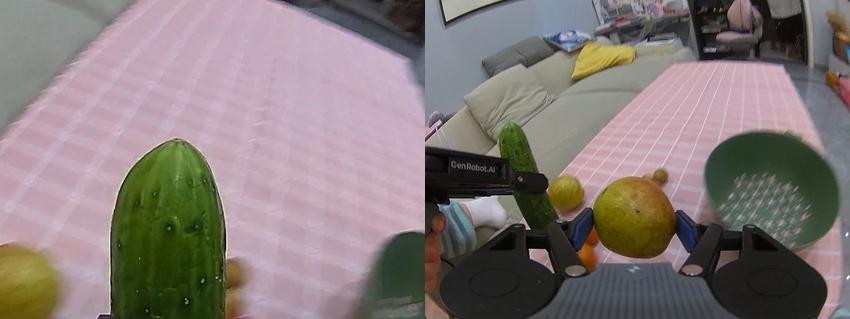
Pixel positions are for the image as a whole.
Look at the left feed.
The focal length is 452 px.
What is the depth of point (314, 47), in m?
0.832
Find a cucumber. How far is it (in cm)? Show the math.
Pixel: (170, 278)
Endpoints: (111, 297), (225, 297)
Size in pixels = 225 - 111 = 114 px
True size ≈ 3.2 cm
Depth = focal length · true size / size in pixels = 452 · 3.2 / 114 = 12.7 cm
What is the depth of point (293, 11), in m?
0.972
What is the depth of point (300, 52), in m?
0.790
